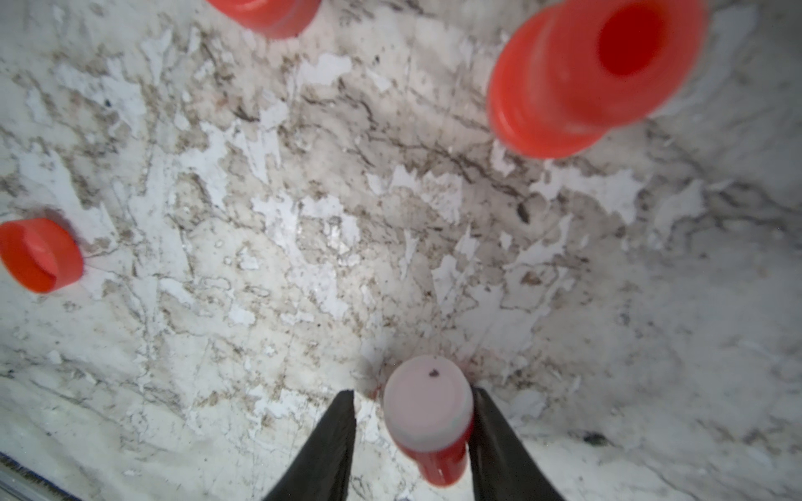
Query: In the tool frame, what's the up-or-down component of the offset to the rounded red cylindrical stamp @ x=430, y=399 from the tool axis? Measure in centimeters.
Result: 1.6 centimeters up
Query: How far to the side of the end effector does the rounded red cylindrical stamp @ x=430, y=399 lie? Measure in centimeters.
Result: 0.7 centimeters right
